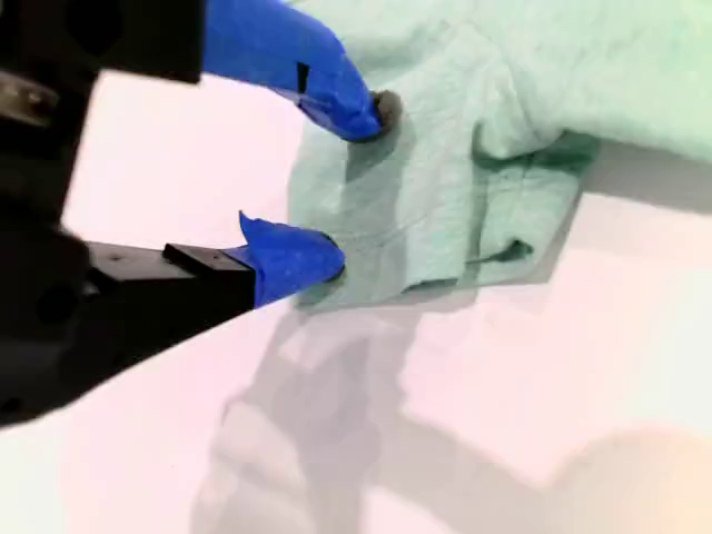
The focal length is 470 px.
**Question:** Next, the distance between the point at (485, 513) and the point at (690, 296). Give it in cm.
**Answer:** ~7.1 centimetres

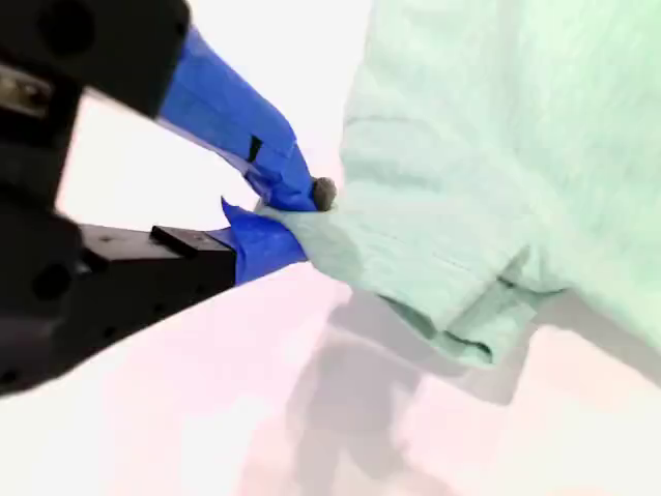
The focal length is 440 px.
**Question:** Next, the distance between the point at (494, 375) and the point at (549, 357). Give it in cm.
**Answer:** ~1.8 centimetres

